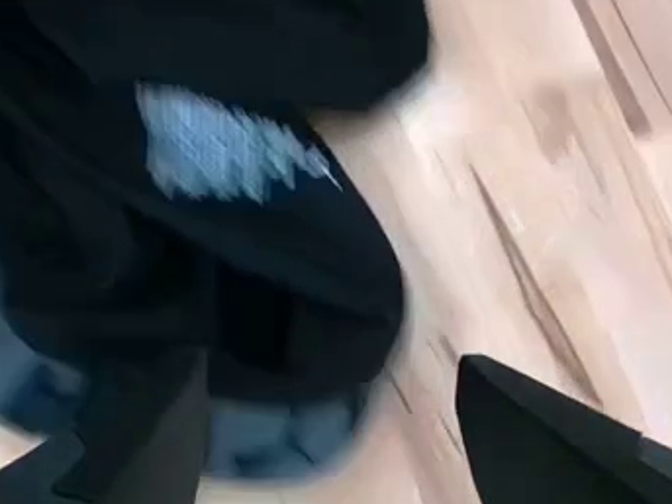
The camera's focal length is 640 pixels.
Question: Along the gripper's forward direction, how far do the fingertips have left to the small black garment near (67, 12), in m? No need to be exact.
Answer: Something like 0.13 m.

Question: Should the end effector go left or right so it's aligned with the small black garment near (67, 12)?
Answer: From what I can see, left.

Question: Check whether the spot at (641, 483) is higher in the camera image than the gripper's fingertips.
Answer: No.

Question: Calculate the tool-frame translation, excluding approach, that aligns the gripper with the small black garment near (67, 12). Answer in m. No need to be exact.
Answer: Go 0.08 m to the left and 0.06 m up.

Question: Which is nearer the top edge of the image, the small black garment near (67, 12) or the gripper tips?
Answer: The small black garment near (67, 12) is nearer the top of the image than the gripper tips.

